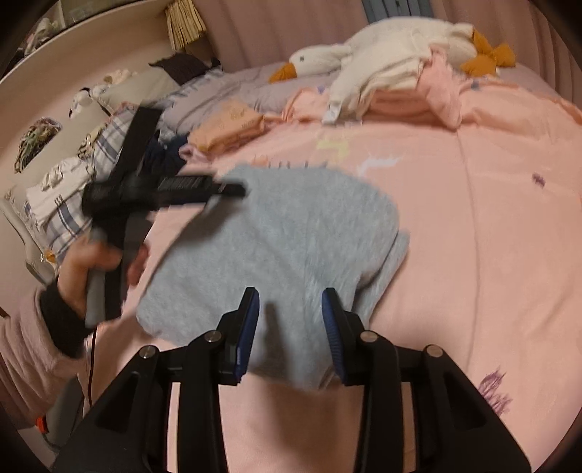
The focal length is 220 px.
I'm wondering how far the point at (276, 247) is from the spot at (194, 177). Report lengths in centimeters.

Somewhere around 9.3 centimeters.

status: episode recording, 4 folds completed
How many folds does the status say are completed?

4 folds

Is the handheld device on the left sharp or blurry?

Blurry, looks like motion blur

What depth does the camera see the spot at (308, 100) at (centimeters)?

Around 45.8 centimeters.

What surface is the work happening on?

It's a bed covered with a pink sheet.

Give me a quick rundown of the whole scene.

A grey cloth lies bunched up on a pink bed, with black gripper fingers in front of it. On the left a person's hand holds a black handheld device. Behind are more fabrics, a white and orange plush toy and a chair piled with clothes.

